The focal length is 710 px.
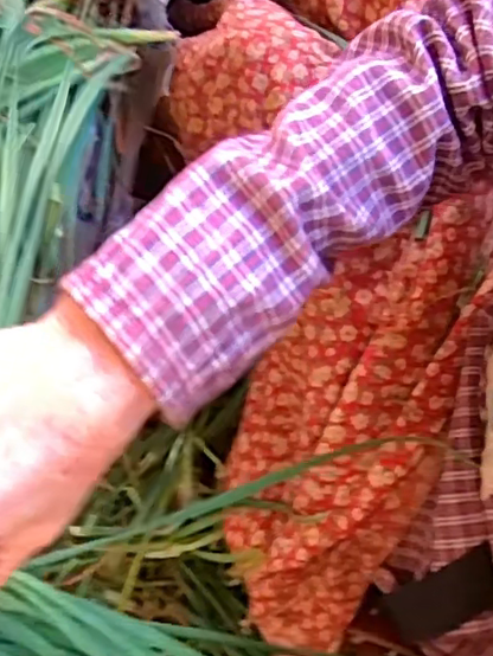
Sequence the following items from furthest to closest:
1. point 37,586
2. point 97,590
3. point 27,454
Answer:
point 97,590, point 37,586, point 27,454

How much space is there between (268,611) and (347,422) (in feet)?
0.57

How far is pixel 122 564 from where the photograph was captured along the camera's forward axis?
66.3cm

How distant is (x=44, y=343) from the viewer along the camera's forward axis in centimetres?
26.9

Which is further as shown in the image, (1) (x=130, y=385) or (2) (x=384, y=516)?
(2) (x=384, y=516)

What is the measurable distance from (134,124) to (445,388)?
348 mm

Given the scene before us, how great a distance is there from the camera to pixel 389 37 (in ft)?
1.04

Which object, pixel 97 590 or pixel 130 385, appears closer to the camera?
pixel 130 385

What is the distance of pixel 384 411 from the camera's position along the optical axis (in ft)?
1.50

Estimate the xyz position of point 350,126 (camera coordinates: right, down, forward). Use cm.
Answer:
(4.5, -8.7, 29.3)

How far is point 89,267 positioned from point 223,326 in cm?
5.5

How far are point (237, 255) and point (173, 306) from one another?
0.03 meters

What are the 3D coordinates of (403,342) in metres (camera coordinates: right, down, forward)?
(0.099, 0.008, 0.444)

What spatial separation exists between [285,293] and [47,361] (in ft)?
0.30

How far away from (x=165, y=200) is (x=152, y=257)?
0.079 feet

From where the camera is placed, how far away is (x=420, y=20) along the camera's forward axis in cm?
29.8

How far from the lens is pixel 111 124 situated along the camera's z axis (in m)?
0.59

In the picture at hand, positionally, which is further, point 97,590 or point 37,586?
point 97,590

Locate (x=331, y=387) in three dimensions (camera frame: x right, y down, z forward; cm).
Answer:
(5.7, 3.7, 47.6)

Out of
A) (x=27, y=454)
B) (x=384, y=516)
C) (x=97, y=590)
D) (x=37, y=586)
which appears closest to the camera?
(x=27, y=454)

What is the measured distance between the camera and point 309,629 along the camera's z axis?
0.54m

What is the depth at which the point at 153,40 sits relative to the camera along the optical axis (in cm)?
54.2

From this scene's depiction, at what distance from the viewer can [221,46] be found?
0.48 m
